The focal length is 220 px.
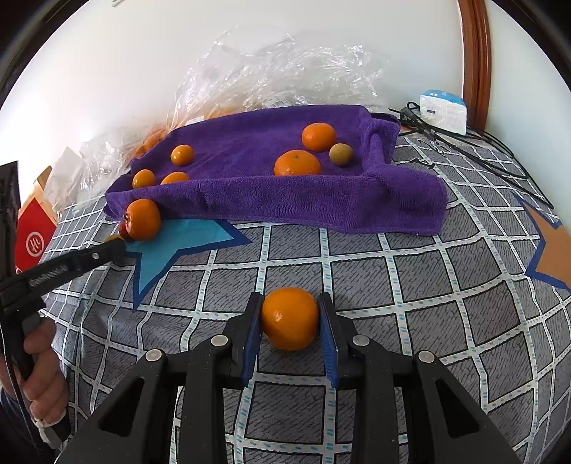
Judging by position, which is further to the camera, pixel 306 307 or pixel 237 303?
pixel 237 303

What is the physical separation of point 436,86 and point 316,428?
61.9 centimetres

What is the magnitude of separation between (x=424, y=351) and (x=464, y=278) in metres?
0.08

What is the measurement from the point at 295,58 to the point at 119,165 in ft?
1.23

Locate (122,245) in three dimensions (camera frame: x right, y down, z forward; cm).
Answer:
(-16.2, 0.3, 16.8)

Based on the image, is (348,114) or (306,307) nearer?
(306,307)

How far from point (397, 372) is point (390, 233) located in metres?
0.11

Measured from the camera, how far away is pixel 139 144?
34.1cm

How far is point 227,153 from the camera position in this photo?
10.70 inches

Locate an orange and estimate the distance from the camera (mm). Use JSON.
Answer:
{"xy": [289, 319], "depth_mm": 94}

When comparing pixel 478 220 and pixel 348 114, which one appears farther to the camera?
pixel 348 114

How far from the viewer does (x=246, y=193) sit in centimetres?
16.3

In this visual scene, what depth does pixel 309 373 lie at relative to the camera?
98mm

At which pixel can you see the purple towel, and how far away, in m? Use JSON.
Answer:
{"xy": [271, 200], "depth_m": 0.162}

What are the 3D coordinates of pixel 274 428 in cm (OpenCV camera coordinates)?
(-0.8, 8.9, 7.8)

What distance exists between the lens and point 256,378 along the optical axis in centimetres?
9.9

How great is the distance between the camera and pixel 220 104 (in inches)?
14.38

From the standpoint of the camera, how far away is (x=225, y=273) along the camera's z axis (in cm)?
15.0

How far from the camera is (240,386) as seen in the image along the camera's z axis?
0.06 m
